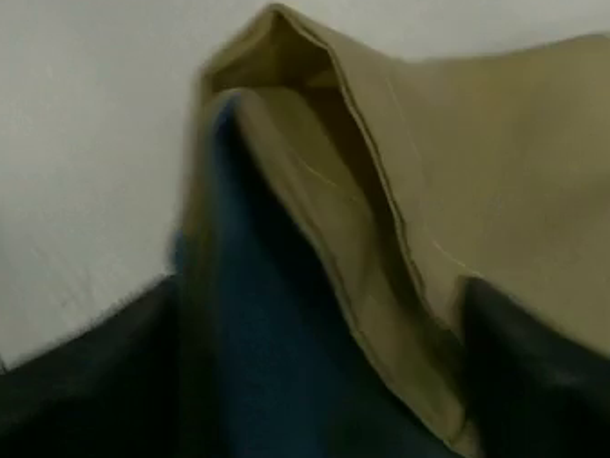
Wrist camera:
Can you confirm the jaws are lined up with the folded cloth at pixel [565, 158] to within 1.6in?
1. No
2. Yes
1
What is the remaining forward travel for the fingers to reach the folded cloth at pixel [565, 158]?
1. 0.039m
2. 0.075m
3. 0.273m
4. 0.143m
2
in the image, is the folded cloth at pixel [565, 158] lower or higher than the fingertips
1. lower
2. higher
2
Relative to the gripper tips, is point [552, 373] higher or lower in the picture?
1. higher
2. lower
2
